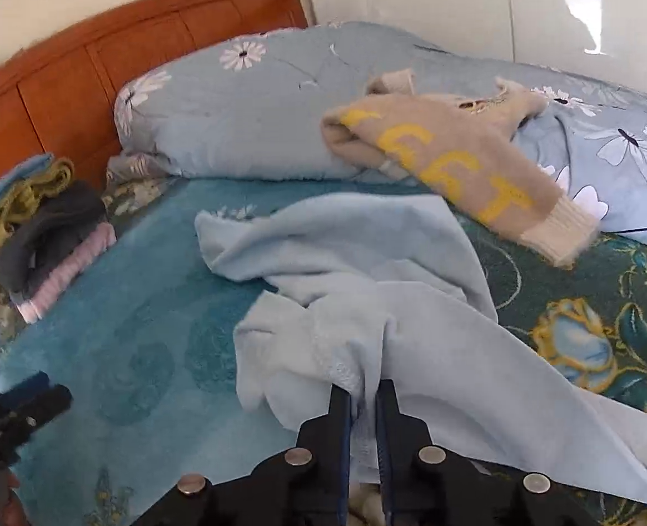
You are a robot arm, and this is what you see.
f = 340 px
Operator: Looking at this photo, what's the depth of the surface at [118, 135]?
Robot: 92.5 centimeters
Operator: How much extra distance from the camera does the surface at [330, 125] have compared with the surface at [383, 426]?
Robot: 30.2 centimeters
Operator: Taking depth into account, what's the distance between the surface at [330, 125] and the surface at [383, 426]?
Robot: 37.2 centimeters
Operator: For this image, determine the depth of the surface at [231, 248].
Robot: 32.2 centimeters
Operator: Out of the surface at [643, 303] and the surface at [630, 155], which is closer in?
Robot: the surface at [643, 303]
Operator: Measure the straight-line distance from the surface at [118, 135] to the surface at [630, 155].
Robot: 126.2 centimeters
